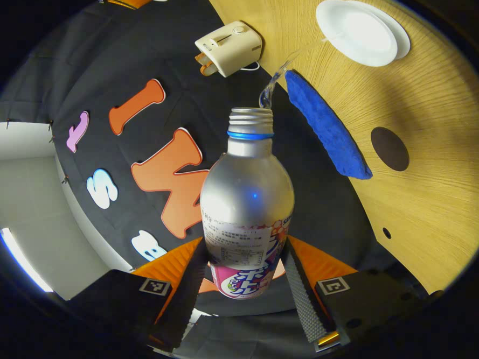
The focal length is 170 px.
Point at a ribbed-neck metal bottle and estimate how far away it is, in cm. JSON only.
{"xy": [247, 192], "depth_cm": 8.3}
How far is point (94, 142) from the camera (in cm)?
55.3
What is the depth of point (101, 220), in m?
0.639
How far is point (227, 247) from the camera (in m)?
0.091
